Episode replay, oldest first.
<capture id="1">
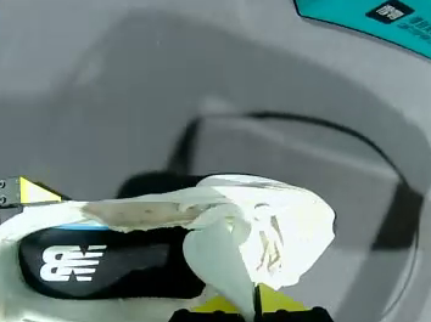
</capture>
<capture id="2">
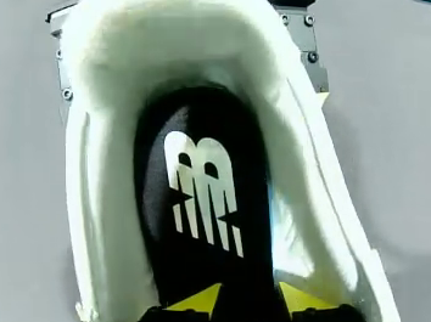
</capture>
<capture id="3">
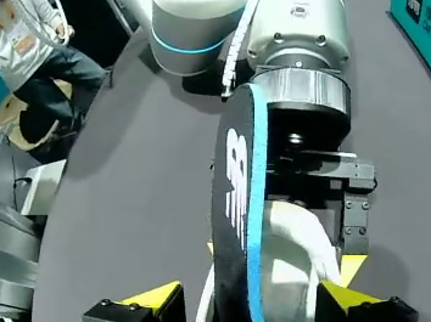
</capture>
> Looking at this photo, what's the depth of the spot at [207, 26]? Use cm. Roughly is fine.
25 cm.
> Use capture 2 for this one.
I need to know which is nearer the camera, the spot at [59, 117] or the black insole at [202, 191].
The black insole at [202, 191].
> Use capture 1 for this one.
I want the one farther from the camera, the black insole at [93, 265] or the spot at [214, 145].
The spot at [214, 145].
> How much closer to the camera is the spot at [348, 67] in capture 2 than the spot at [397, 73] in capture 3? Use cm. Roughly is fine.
13 cm.
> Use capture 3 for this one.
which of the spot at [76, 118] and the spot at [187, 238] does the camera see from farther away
The spot at [76, 118].
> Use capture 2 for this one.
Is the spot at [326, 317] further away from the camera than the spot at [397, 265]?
No.
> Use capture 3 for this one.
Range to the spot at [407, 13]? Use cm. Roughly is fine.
30 cm.
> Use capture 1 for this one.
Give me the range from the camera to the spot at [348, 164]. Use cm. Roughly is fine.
28 cm.
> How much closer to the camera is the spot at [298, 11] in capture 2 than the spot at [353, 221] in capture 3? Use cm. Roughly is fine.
6 cm.
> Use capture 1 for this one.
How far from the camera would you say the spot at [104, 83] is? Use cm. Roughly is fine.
22 cm.
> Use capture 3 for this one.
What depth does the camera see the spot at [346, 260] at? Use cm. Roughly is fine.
16 cm.
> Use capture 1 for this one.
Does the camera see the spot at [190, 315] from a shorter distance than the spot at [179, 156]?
Yes.
